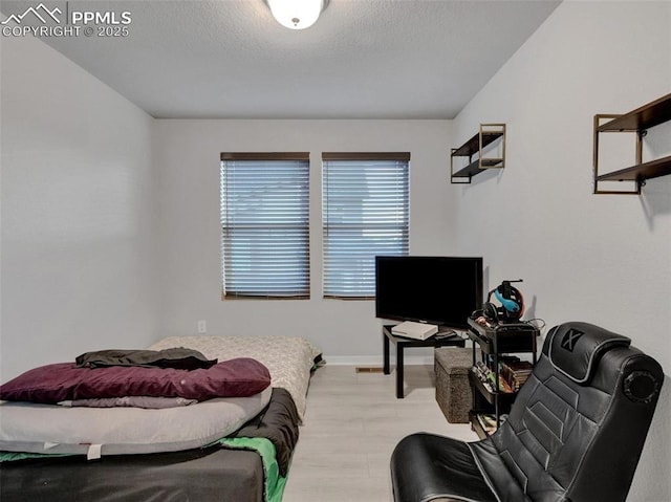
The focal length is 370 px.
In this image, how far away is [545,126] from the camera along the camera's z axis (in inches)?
86.0

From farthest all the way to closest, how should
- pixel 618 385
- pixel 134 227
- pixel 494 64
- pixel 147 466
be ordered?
1. pixel 134 227
2. pixel 494 64
3. pixel 147 466
4. pixel 618 385

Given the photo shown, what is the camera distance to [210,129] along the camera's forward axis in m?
4.05

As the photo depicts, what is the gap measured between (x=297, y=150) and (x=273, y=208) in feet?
2.26

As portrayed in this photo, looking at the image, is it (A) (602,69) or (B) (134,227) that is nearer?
(A) (602,69)

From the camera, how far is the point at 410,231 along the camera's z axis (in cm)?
411

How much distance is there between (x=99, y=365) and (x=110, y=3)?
200cm

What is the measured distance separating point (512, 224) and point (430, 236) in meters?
1.53

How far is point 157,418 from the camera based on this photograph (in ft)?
5.52

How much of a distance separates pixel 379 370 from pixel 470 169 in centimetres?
222

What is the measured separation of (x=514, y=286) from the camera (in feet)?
8.27

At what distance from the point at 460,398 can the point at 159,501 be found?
6.86ft

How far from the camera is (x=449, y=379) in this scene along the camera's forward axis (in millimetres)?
2797

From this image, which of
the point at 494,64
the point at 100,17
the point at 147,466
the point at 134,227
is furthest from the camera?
the point at 134,227

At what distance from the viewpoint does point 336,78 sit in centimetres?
295

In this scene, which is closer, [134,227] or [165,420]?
[165,420]

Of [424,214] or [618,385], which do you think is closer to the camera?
[618,385]

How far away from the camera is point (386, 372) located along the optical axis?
379 centimetres

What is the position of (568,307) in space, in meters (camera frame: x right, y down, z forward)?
(1.24, 0.30, 1.95)

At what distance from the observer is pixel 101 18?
219 cm

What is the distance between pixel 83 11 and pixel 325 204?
2.55m

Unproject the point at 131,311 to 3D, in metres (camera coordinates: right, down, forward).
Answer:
(-1.94, 0.58, 3.51)

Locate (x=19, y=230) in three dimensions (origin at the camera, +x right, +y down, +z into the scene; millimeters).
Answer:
(-1893, -126, 2207)
